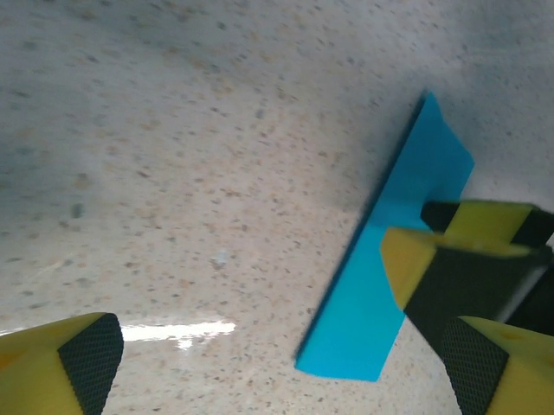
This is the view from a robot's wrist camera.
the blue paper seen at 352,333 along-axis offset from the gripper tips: 9.5 cm
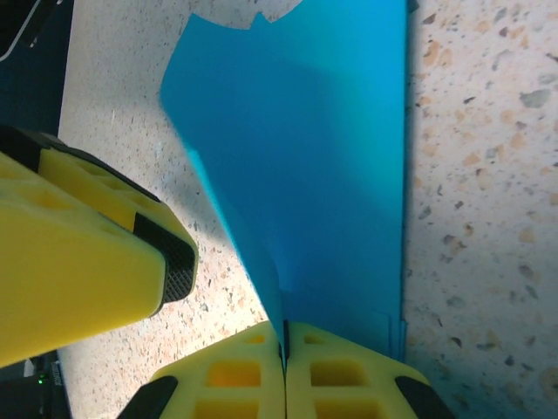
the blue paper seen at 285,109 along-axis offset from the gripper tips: 5.4 cm
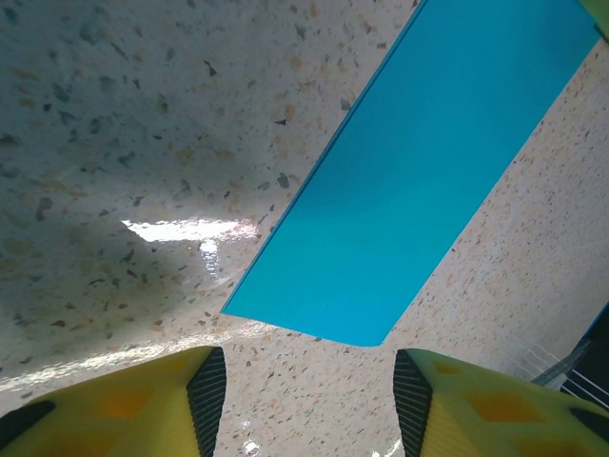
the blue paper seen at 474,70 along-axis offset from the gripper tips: 6.7 cm
